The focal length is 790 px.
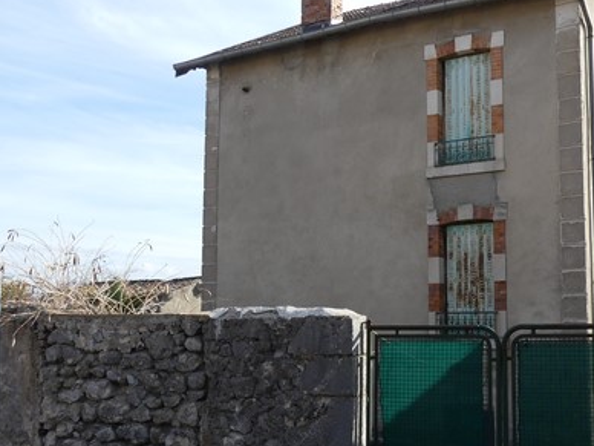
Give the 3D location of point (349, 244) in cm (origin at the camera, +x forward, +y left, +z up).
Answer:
(1282, -87, -35)

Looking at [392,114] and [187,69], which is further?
[187,69]

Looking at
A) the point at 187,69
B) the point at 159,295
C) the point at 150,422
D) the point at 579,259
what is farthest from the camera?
the point at 187,69

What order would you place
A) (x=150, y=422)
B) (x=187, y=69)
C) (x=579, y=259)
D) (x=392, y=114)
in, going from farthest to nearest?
1. (x=187, y=69)
2. (x=392, y=114)
3. (x=579, y=259)
4. (x=150, y=422)

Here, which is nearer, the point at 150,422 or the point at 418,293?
the point at 150,422

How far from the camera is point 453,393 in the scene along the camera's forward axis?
5157 millimetres

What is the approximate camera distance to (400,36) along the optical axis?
42.5 feet

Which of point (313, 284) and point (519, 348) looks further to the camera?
point (313, 284)

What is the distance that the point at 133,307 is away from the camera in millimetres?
7644

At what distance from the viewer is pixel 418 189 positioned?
12.3 metres

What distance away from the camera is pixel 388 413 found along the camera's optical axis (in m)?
5.41

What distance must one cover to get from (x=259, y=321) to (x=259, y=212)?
8197 millimetres

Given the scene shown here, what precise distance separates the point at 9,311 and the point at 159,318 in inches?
69.7

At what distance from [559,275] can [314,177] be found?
4457 millimetres

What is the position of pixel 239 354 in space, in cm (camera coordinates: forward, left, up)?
(583, 43, -98)

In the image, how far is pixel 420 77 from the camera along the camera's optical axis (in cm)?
1267

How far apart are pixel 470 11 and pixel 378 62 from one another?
170 centimetres

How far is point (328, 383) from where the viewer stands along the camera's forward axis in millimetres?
5431

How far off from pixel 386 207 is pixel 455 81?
225 cm

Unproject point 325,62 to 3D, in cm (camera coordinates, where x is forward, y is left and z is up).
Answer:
(1367, -49, 276)

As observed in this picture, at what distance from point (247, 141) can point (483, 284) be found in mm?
5126

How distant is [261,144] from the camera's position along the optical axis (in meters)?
14.2

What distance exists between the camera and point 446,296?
39.2ft
